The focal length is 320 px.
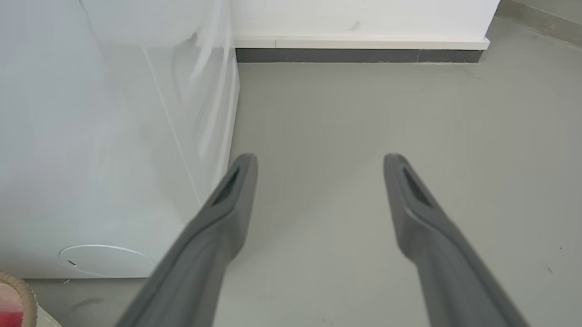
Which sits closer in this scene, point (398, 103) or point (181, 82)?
point (181, 82)

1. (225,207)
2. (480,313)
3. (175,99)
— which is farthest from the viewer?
(175,99)

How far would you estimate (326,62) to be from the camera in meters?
0.88

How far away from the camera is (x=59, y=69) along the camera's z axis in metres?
0.21

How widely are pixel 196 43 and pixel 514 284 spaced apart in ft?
1.92

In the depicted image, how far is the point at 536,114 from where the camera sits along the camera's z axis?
0.73 m

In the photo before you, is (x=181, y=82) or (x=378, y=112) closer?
(x=181, y=82)

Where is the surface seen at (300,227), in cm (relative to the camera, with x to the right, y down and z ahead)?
(1.7, 11.1, 56.6)

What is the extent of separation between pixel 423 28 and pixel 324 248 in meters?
0.62

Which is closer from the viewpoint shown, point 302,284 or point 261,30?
point 302,284

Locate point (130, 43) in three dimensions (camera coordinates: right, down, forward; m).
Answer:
(-0.116, -0.087, 0.235)

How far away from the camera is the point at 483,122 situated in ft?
2.34

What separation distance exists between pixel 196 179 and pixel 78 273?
0.23 metres

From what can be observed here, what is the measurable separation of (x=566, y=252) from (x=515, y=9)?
3.075 ft

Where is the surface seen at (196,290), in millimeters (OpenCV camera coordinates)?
(-20, 27, 71)

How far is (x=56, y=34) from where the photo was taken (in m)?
0.19

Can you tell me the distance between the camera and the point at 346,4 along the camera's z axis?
0.76 metres

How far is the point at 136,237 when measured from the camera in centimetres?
38.8

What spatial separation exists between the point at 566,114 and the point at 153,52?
2.998ft

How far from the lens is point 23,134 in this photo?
0.25 meters

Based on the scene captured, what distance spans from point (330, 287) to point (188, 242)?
0.46 meters

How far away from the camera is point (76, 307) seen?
48.3cm

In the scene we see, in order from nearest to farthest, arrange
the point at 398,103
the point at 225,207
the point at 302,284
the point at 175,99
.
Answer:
the point at 225,207 < the point at 175,99 < the point at 302,284 < the point at 398,103
